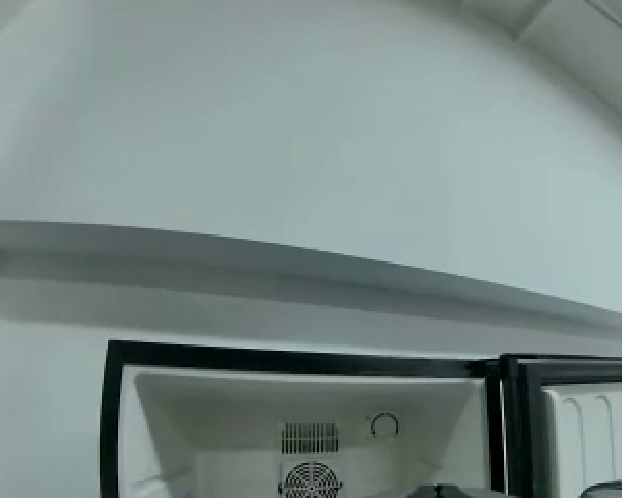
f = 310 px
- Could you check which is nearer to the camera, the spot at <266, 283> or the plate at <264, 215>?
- I can't tell, because I don't see any plate.
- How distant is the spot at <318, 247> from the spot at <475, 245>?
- ~14.6 inches.
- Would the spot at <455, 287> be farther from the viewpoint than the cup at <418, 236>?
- The camera can't see the cup from here.
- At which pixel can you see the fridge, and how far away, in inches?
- <303, 455>, 16.1 inches
